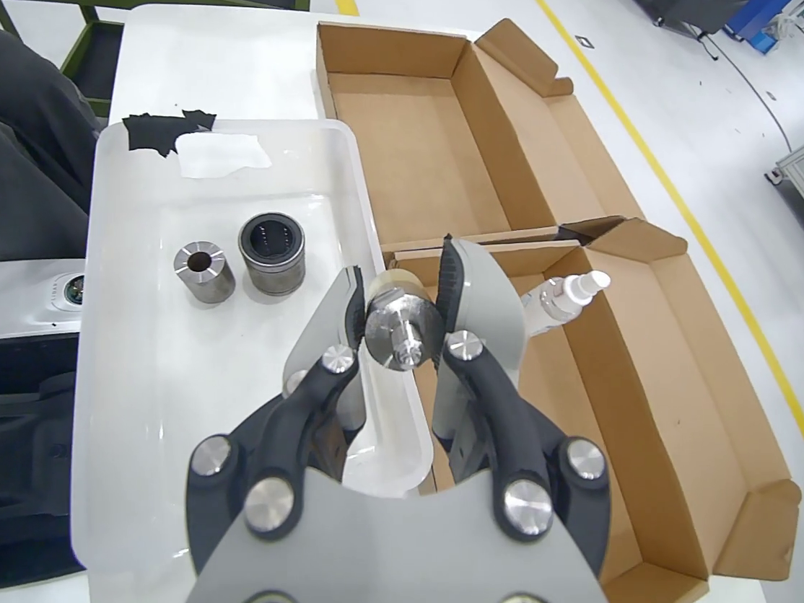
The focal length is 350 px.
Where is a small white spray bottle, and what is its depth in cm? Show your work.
Position in the image: (558, 298)
Edges: (557, 278), (573, 319)
Apparent size = sqrt((573 - 557)**2 + (319 - 278)**2) = 44 px
True size ~ 3.7 cm
Distance from the camera = focal length * true size / apparent size = 350 * 3.7 / 44 = 29.4 cm
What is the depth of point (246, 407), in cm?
28.9
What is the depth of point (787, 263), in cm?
181.5
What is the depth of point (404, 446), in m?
0.227
